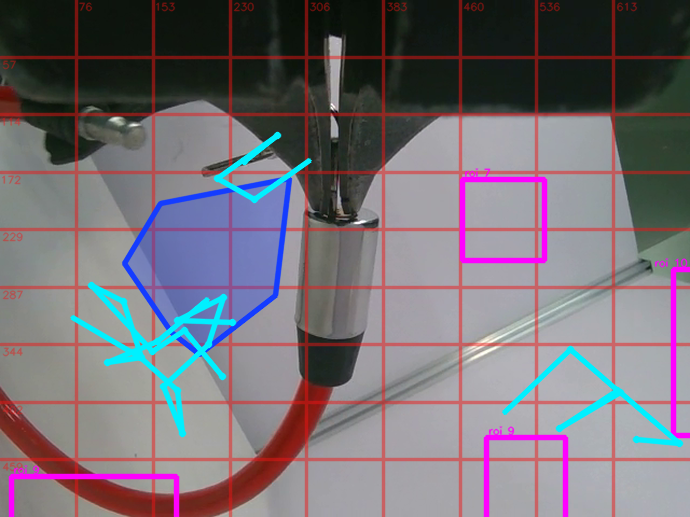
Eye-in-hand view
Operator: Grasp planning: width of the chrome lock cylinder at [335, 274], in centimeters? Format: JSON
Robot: {"result_cm": 2.3}
